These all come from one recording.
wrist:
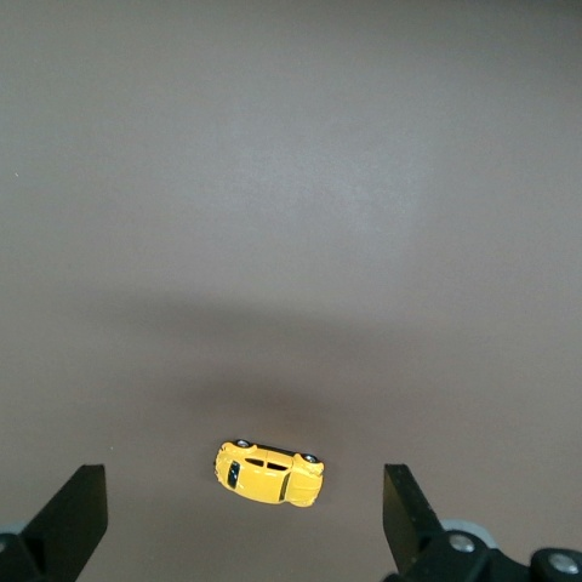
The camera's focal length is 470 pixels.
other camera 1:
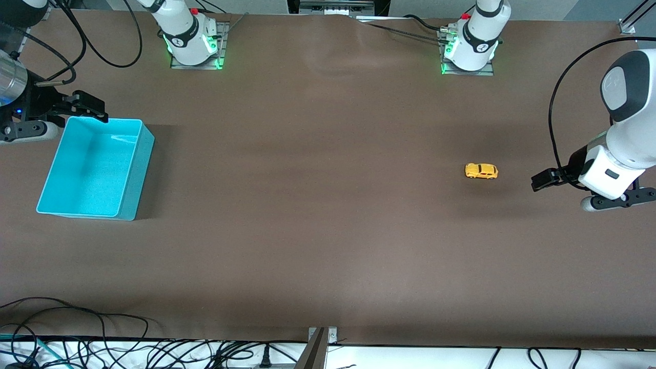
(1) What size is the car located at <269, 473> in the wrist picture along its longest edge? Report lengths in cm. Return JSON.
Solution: {"answer_cm": 10.6}
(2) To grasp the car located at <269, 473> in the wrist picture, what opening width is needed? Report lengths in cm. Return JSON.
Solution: {"answer_cm": 4.9}
